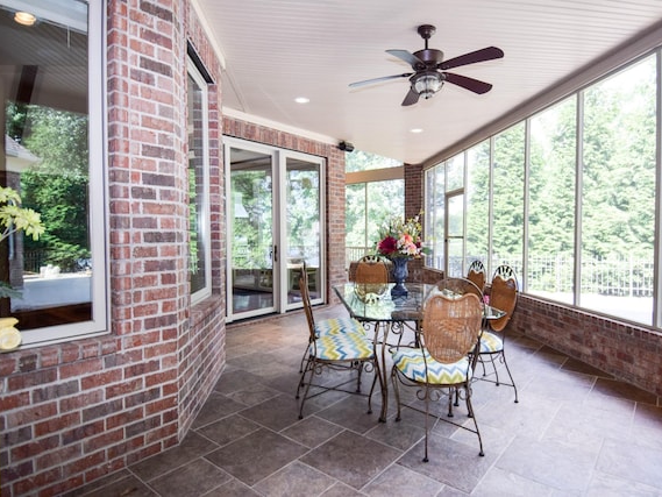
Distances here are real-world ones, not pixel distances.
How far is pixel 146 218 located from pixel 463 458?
2.14 m

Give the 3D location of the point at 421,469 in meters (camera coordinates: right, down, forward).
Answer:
(0.47, 1.15, 2.00)

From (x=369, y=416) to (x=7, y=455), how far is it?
1.88 m

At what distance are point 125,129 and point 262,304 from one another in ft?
13.0

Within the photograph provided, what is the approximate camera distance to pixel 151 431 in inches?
85.0

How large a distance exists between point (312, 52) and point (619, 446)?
11.7 ft

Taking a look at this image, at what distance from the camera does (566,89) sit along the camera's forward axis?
3.83m

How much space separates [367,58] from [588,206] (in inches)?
98.9

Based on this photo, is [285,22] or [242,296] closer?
[285,22]

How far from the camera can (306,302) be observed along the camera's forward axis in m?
2.79

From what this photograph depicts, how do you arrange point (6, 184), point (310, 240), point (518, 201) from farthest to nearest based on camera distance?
point (310, 240) → point (518, 201) → point (6, 184)

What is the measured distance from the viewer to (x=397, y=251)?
10.9 feet

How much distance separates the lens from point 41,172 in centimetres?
208

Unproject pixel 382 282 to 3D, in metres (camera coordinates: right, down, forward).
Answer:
(0.59, 0.38, 4.39)

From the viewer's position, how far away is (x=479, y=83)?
282cm

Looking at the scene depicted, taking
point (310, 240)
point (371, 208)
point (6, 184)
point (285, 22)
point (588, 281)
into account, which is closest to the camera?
point (6, 184)

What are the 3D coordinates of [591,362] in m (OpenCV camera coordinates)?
(2.38, 1.04, 3.44)

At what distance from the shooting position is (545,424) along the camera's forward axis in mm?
2439

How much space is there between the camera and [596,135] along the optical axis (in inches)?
140

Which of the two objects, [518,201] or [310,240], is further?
[310,240]

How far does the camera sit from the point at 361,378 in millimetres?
3242

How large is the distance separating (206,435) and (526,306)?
12.2ft
